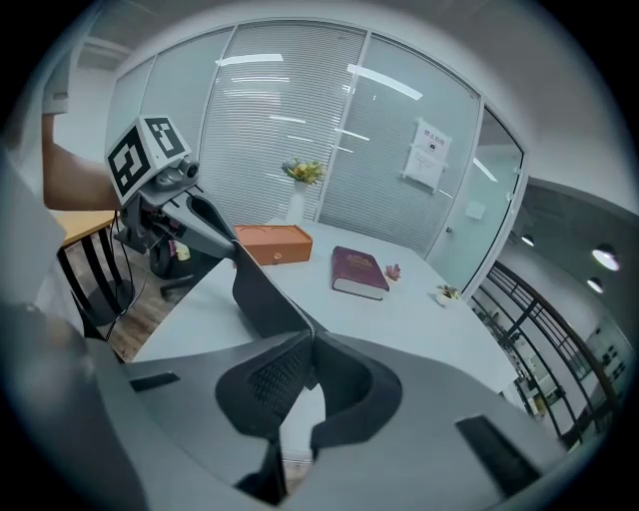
Measured from the camera, is the mat seen at (262, 291) farther than the spot at pixel (193, 146)? Write 1 for yes and 0 for no.
0
The mat seen at (262, 291) from the spot at pixel (298, 185), distance? I need it in cm. Digits only.
70.1
Is it the spot at pixel (298, 185) or the spot at pixel (369, 134) that's farther from the camera?
spot at pixel (369, 134)
Next, the distance between the spot at pixel (369, 134) and the spot at pixel (198, 260). I need it in cm. Digits only.
142.0
Depth-wise, how much farther is the spot at pixel (198, 260) than the spot at pixel (222, 337)? I need it in cm. Digits only.
57.3
